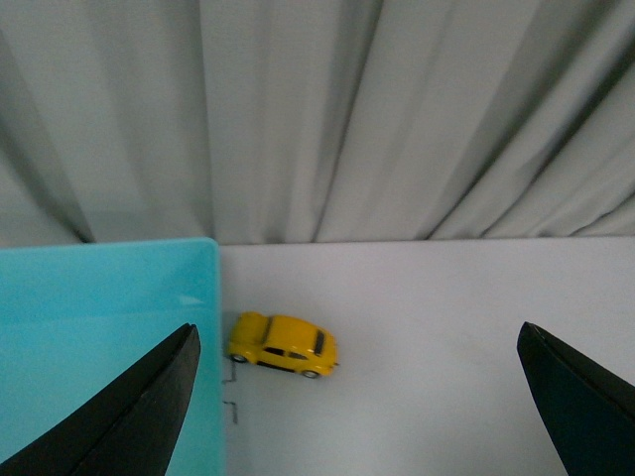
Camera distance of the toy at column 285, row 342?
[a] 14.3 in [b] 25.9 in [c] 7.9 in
[a]
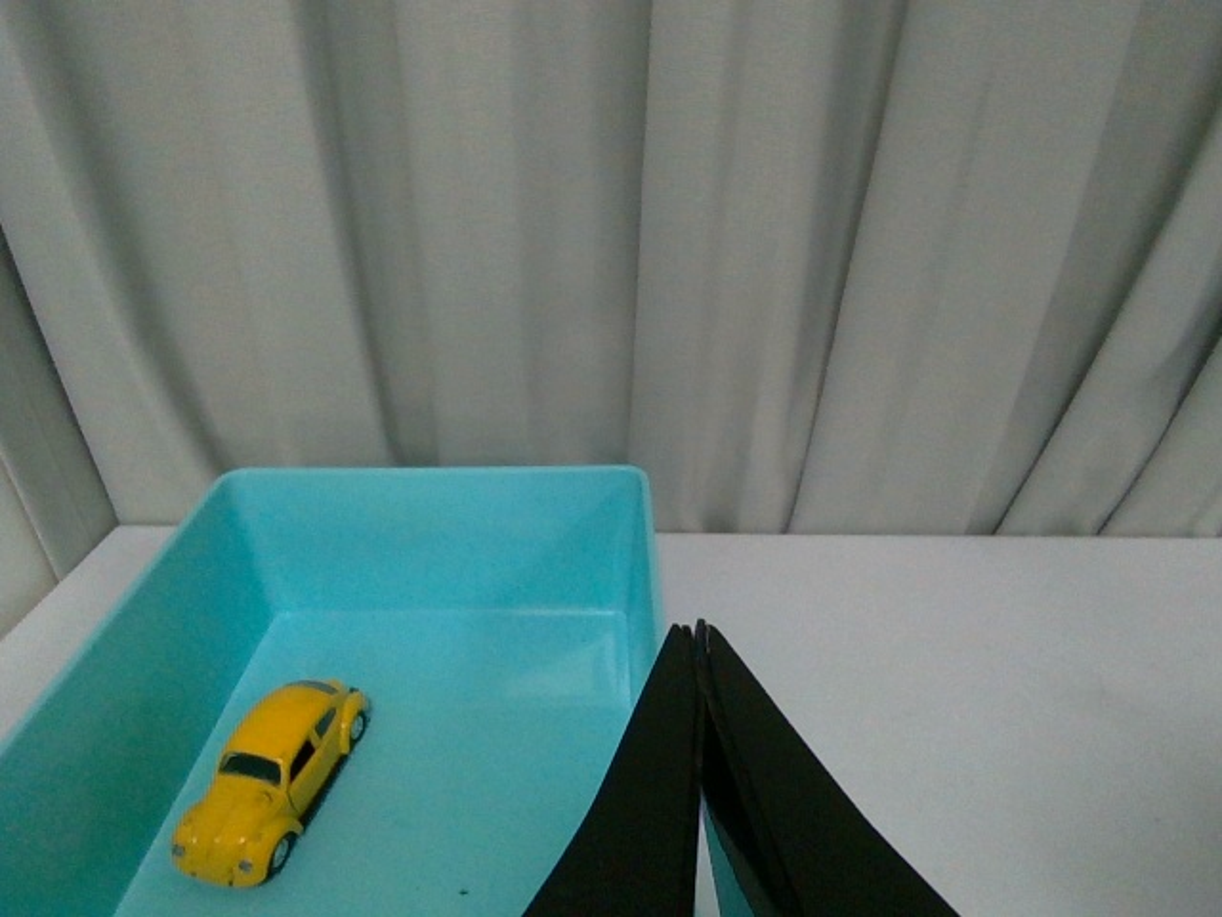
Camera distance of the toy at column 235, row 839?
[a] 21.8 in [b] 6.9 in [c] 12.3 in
[c]
